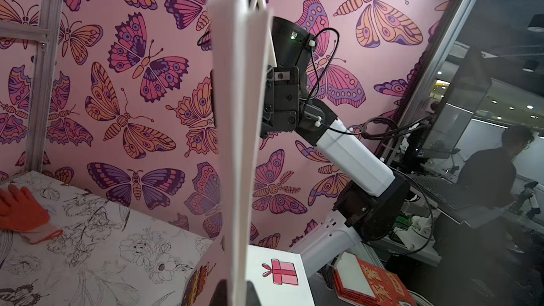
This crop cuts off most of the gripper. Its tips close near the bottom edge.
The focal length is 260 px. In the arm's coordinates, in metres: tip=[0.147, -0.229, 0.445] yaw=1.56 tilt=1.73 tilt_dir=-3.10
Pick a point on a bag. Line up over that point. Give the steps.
Bag: at (240, 160)
Where the gripper would land: below the image
Error right in the image ≈ -0.017 m
Error up in the image ≈ -0.023 m (measured in the arm's xy plane; from this camera angle, the point appears above the landing spot)
Image right, in the arm's axes = (cos(yaw), sin(yaw)) = (cos(1.56), sin(1.56)) = (0.011, 1.000)
Image up, in the arm's axes = (-sin(yaw), cos(yaw)) = (-1.000, 0.011)
Move = error right × image right + error up × image up = -0.017 × (0.011, 1.000) + (-0.023) × (-1.000, 0.011) = (0.023, -0.017) m
Goal = tip + move = (0.147, -0.229) + (0.023, -0.017) = (0.170, -0.246) m
Distance to move = √(0.023² + (-0.017)²) = 0.029 m
Lined up already (within 0.02 m)? 0.029 ≥ 0.02, so no
